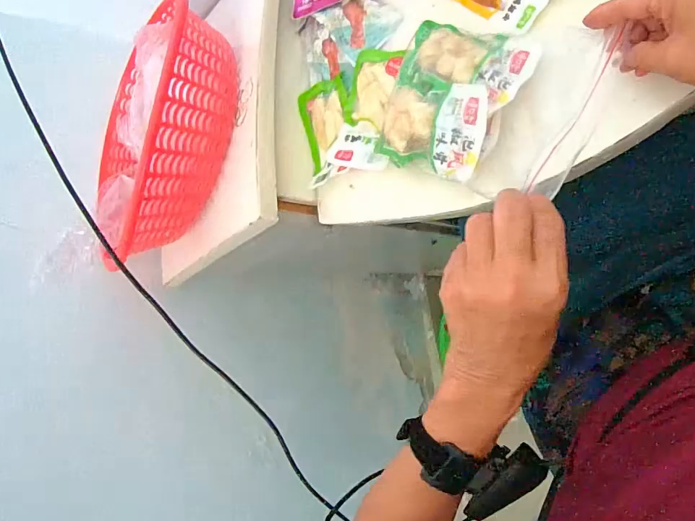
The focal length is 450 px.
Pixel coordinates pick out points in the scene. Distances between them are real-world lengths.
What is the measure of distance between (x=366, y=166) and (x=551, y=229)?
10.36 inches

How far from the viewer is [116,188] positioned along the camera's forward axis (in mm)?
428

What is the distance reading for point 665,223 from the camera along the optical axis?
0.355 m

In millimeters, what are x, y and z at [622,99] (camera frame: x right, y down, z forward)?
(200, -126, 273)

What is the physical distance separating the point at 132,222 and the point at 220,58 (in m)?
0.204

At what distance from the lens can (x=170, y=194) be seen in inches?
18.29

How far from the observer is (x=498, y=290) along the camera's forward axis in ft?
0.731

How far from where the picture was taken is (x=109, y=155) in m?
0.640

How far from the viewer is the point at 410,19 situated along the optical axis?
1.473 ft

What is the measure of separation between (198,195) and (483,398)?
38.8 cm

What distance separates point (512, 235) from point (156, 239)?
0.424 metres

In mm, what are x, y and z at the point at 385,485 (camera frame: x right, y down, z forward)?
(18, 168, 307)

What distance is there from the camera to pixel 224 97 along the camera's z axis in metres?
0.476

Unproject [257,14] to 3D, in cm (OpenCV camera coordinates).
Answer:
(-13.9, -30.6, 50.8)

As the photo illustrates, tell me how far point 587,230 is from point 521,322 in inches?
10.10

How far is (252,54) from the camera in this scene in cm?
49.7

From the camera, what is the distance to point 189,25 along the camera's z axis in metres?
0.431
